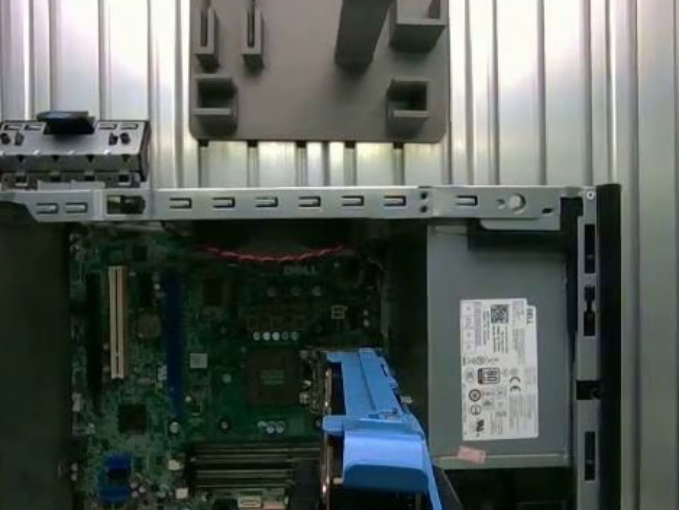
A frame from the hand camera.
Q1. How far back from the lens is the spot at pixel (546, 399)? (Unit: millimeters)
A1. 314 mm.

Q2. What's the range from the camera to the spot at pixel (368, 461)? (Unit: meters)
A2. 0.117 m.

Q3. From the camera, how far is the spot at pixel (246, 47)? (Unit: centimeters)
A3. 43.5 cm.

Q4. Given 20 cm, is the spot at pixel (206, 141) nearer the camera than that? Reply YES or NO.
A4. NO.

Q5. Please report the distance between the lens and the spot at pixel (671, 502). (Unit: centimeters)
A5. 47.6 cm.

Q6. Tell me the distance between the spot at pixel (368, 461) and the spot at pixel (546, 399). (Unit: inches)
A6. 9.0 in.

